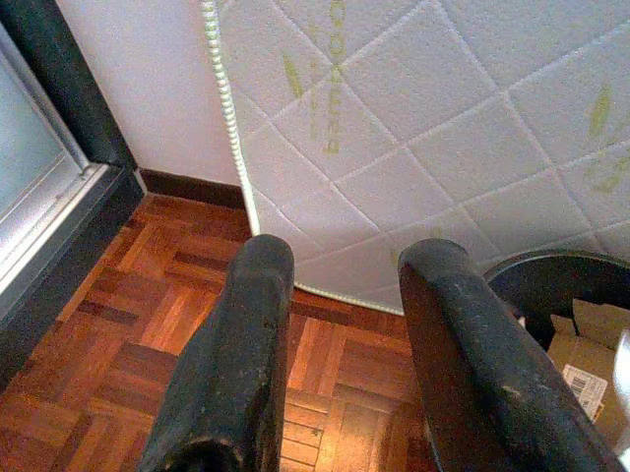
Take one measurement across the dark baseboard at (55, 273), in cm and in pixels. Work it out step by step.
Physical span ~ 9.3 cm
Opposite edges: (33, 258), (76, 288)
Span in pixels = sqrt((76 - 33)**2 + (288 - 258)**2) = 52 px
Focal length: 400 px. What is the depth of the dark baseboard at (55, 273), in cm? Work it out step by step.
Depth = focal length * physical span / span in pixels = 400 * 9.3 / 52 = 71.5 cm
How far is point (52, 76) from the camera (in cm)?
64.9
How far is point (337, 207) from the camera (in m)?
0.534
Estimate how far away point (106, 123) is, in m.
0.737
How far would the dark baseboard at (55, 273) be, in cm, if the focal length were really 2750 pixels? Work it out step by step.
Depth = focal length * physical span / span in pixels = 2750 * 9.3 / 52 = 491.8 cm
